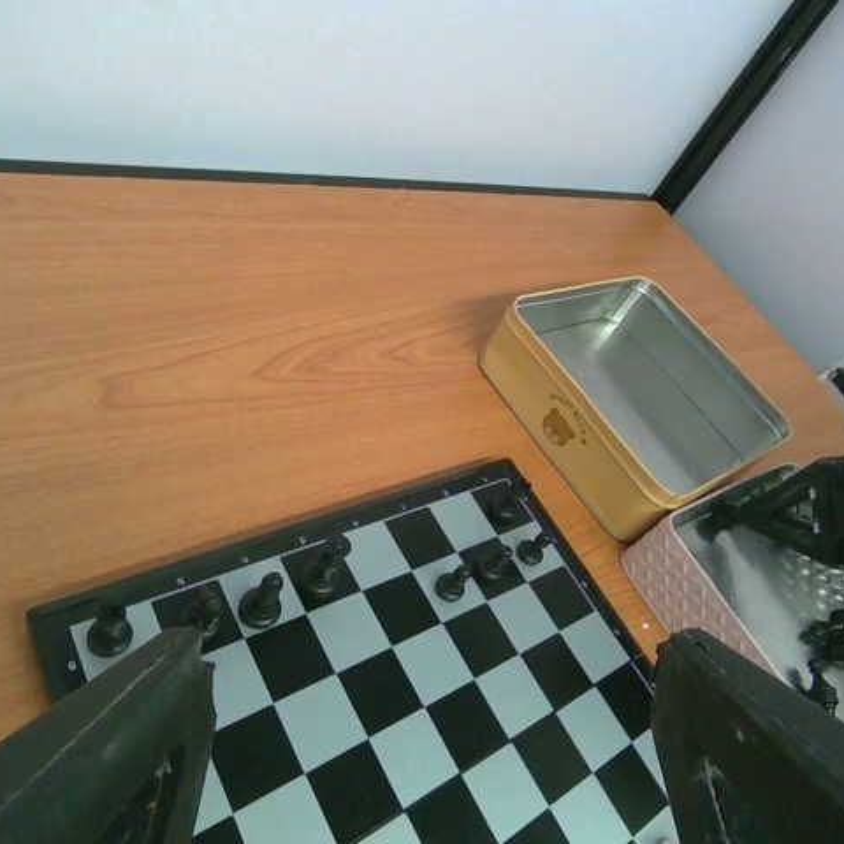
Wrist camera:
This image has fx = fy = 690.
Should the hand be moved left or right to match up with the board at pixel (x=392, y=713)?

Left

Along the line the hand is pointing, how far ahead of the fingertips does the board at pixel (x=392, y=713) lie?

0.157 m

